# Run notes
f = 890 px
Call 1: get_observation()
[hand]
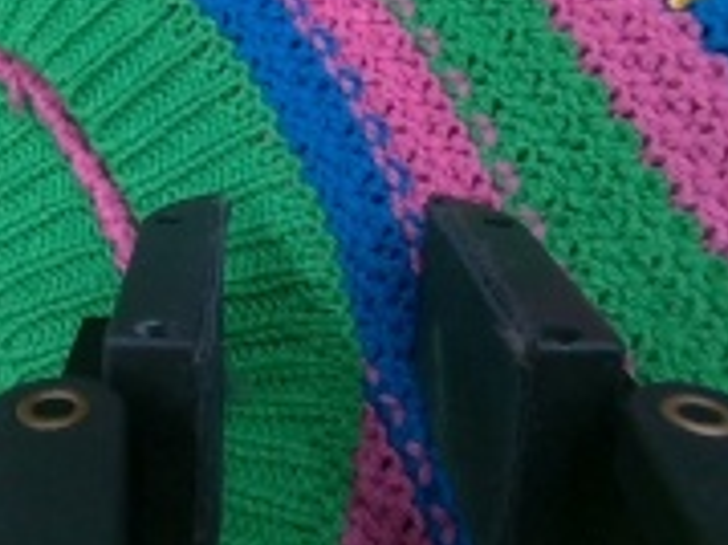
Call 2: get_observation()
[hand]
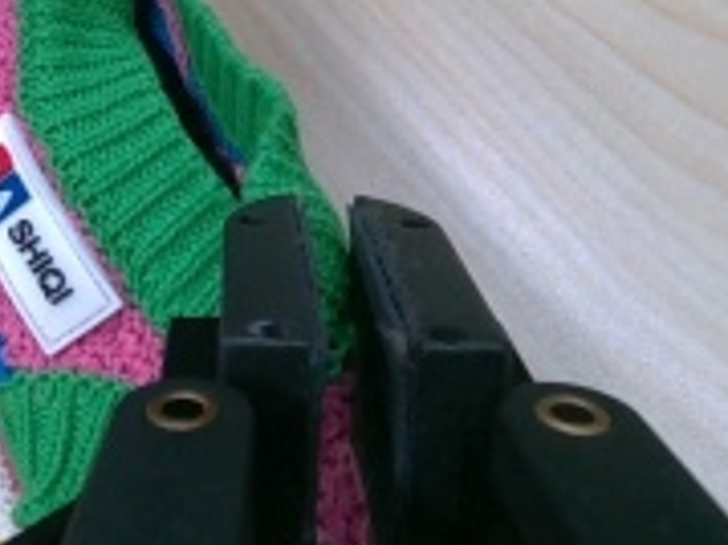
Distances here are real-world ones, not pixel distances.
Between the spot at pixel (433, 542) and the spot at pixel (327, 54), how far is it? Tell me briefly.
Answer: That's roughly 18.3 cm.
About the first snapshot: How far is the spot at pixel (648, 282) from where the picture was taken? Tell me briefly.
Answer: I'd say 9.6 cm.
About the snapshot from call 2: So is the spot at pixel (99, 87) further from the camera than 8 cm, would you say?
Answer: yes
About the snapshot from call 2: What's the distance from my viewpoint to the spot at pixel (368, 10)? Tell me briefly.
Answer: Approximately 24.5 cm.
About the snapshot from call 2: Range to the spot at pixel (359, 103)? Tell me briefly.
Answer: It's about 23.2 cm away.
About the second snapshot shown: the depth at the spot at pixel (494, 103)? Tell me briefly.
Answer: Approximately 22.8 cm.
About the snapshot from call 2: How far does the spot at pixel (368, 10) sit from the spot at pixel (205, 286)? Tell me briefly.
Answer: ~15.8 cm
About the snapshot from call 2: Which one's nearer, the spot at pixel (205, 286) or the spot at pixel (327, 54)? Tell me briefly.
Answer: The spot at pixel (205, 286) is the nearer one.
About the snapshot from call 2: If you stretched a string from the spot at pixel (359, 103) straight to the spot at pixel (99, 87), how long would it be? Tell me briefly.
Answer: About 10.3 cm apart.
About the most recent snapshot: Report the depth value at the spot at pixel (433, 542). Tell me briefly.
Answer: Approximately 7.8 cm.
